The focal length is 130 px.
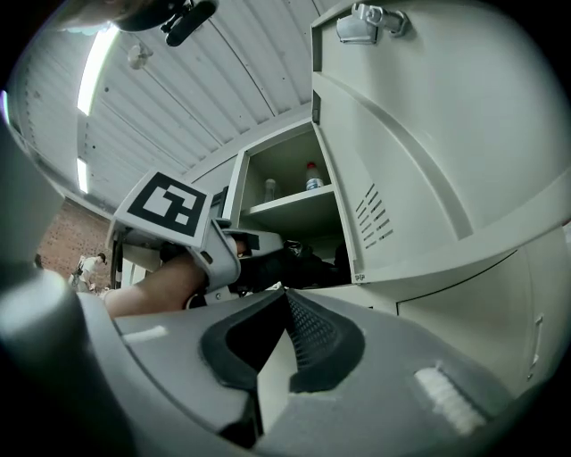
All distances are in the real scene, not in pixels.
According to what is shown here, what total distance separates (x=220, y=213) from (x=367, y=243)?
150.2cm

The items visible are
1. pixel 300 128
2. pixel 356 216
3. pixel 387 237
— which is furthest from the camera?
pixel 300 128

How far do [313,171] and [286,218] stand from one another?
203mm

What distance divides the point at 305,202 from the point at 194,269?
0.265 m

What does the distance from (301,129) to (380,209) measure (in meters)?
0.357

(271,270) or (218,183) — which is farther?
(218,183)

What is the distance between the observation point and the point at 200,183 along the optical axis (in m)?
1.545

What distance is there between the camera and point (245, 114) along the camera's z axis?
107.6 cm

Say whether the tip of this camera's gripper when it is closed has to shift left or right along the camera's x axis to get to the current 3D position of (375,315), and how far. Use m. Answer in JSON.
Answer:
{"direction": "right", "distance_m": 0.055}

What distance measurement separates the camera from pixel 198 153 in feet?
4.518

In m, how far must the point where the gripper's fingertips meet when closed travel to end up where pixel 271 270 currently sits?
0.076

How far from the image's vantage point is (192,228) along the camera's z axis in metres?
0.089

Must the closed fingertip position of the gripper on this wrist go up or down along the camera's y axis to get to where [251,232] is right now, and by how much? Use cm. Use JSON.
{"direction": "up", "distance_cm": 4.4}

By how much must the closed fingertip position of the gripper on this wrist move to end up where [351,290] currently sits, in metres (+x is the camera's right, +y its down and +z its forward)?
(0.088, 0.030, 0.044)

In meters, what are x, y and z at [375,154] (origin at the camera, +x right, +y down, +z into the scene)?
(0.080, -0.063, 0.101)

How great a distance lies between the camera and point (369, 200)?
13.5 cm

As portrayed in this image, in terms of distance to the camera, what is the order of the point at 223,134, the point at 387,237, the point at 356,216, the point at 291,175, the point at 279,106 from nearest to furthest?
the point at 387,237 < the point at 356,216 < the point at 291,175 < the point at 279,106 < the point at 223,134

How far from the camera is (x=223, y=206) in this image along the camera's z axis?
144.0cm

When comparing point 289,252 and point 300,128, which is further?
point 300,128

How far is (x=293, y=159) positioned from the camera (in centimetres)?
45.5

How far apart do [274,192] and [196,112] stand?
4.565 feet

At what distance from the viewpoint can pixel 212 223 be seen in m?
0.109

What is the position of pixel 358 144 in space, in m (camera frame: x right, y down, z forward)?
(0.082, -0.092, 0.130)

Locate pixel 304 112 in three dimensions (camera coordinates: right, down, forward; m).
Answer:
(0.160, -0.975, 0.971)

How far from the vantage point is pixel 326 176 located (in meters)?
0.474

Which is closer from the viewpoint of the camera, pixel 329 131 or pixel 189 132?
pixel 329 131

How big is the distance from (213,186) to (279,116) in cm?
115.6
